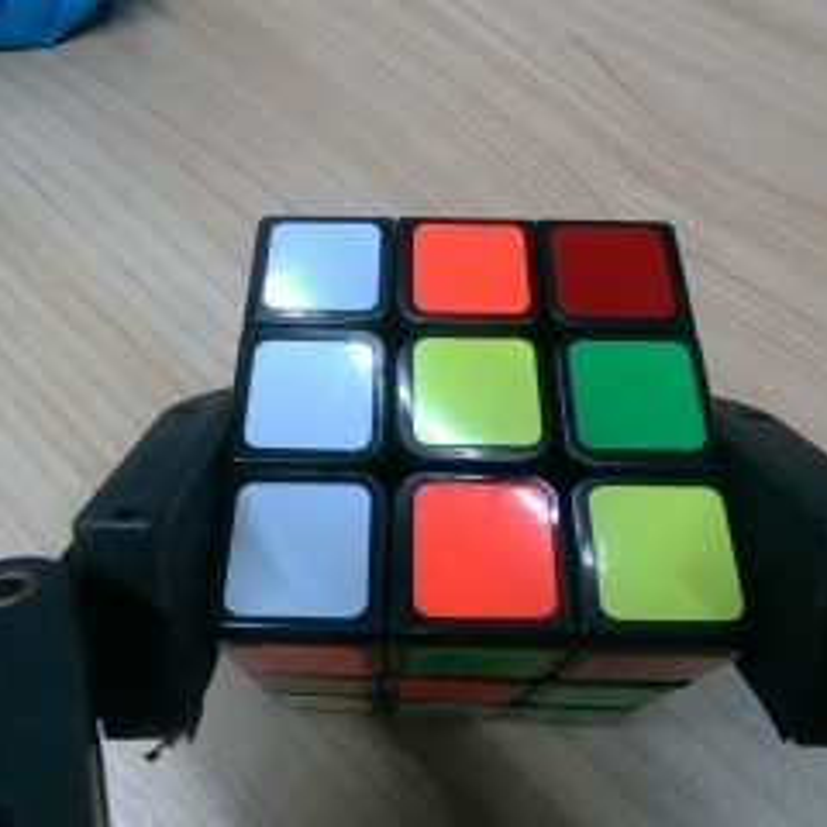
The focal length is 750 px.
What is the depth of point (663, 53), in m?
0.20
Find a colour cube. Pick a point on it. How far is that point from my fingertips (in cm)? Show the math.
Where the fingertips would meet: pixel (444, 456), depth ≈ 11.2 cm
Colour cube: pixel (480, 566), depth ≈ 6.8 cm
Forward = object depth − fingertip depth = 6.8 − 11.2 = -4.4 cm
Right of the fingertips ≈ 0.0 cm
Down from the fingertips ≈ 0.7 cm
Total distance = √(forward² + right² + down²) = √((-4.4)² + 0.0² + 0.7²) = 4.5 cm
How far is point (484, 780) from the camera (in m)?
0.12
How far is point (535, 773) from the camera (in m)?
0.12
